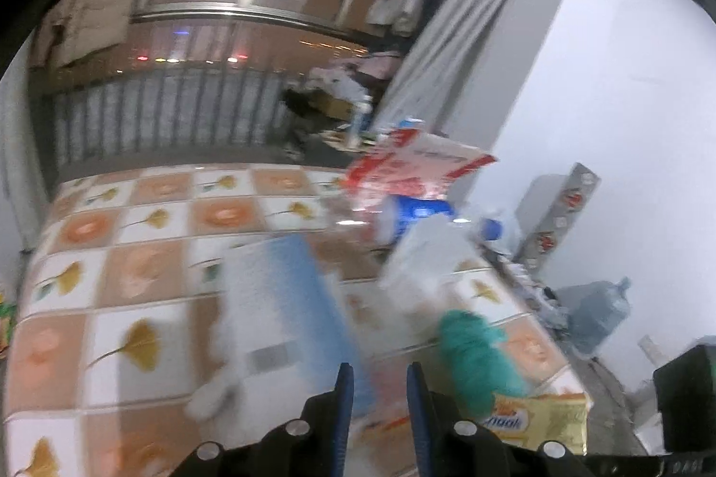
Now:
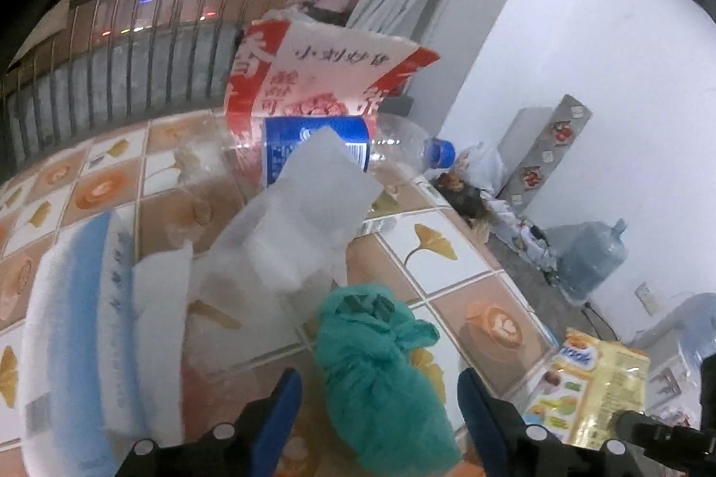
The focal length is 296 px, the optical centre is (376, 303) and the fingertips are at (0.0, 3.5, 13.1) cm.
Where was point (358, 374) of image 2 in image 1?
[477, 351]
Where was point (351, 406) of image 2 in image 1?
[474, 368]
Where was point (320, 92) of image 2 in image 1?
[414, 176]
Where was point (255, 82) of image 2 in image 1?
[376, 163]
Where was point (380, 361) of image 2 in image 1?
[487, 345]
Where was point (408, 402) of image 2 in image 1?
[506, 367]
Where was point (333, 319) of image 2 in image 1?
[456, 323]
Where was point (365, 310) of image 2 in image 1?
[475, 319]
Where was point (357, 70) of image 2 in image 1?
[443, 165]
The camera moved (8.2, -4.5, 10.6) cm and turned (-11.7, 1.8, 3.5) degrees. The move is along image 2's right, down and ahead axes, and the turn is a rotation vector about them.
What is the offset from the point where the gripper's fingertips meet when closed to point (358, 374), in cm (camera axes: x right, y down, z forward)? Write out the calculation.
Match in image 1: (477, 351)
Lens distortion: too large to triangulate
Estimated depth ≈ 12.7 cm
Right of the camera ≈ -0.8 cm
Down from the camera ≈ 3.2 cm
From the fingertips = (right, down, depth) - fingertips = (-0.8, 3.2, 12.7) - (0.0, 3.5, 13.1) = (-0.8, -0.3, -0.4) cm
Between the fingers? yes
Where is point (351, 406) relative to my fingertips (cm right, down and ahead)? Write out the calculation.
Match in image 1: (474, 368)
Lens distortion: too large to triangulate
Estimated depth ≈ 12.3 cm
Right of the camera ≈ -1.1 cm
Down from the camera ≈ 4.5 cm
From the fingertips = (right, down, depth) - fingertips = (-1.1, 4.5, 12.3) - (0.0, 3.5, 13.1) = (-1.1, 1.0, -0.8) cm
Between the fingers? yes
